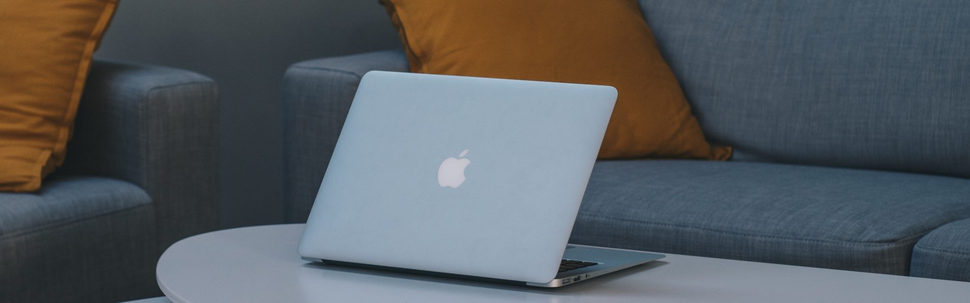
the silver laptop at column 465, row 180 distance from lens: 179 centimeters.
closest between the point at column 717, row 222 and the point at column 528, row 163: The point at column 528, row 163.
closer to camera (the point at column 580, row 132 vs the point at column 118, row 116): The point at column 580, row 132.
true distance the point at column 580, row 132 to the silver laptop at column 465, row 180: 15 centimeters.
